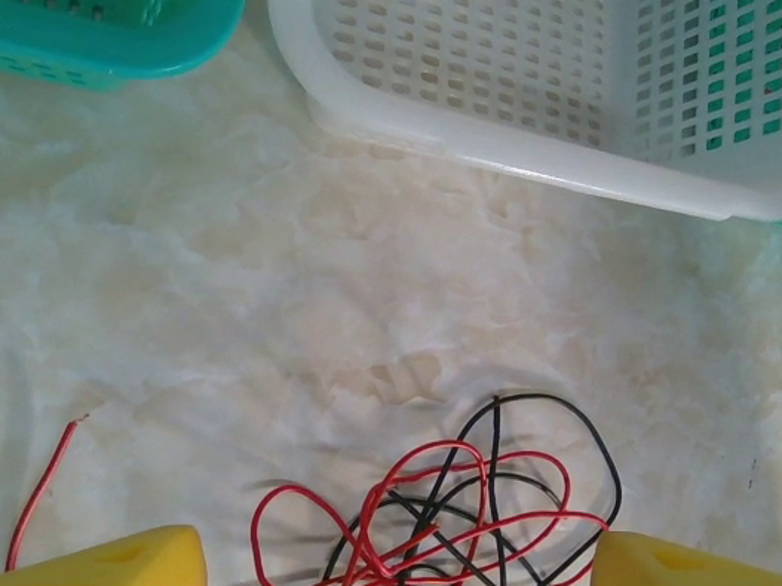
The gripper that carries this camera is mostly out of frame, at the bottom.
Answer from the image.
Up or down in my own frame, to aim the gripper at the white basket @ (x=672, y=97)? up
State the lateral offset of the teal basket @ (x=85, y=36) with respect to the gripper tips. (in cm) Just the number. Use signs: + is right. -8.5
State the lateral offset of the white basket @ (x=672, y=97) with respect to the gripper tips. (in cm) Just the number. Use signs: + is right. 15.6
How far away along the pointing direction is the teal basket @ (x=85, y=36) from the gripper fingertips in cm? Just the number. 10.6
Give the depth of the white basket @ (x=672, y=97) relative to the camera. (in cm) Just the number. 32.9
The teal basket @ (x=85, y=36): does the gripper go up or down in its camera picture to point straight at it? up
